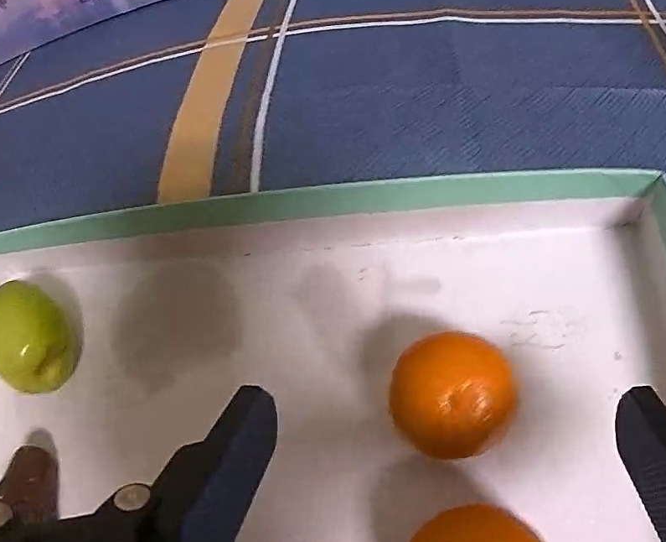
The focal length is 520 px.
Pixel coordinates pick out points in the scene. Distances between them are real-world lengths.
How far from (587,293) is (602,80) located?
108mm

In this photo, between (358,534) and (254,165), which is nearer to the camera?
(358,534)

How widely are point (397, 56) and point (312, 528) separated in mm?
197

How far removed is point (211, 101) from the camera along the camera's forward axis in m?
0.232

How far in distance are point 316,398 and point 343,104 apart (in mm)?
123

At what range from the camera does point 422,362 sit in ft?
0.429

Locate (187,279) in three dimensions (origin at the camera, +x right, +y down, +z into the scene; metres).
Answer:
(-0.057, 0.004, 0.194)

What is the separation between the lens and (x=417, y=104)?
20.7 centimetres

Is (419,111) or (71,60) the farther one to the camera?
(71,60)

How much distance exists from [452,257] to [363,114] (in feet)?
0.251

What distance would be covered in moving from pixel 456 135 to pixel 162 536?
0.571 ft

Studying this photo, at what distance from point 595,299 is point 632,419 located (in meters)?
0.072

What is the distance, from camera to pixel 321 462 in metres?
0.153

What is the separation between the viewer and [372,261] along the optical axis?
0.586 ft

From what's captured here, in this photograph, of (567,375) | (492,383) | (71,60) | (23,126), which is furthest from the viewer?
(71,60)

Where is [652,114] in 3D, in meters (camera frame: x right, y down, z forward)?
(0.134, -0.068, 0.182)

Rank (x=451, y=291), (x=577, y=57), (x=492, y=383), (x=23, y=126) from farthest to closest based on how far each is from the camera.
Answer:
1. (x=23, y=126)
2. (x=577, y=57)
3. (x=451, y=291)
4. (x=492, y=383)

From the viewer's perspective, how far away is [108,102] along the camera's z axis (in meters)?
0.259

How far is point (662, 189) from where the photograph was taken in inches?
5.34

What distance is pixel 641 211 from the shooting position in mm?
150

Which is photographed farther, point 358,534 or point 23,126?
point 23,126

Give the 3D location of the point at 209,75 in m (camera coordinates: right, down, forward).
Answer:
(-0.066, -0.097, 0.244)

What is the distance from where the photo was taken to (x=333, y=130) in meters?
0.207
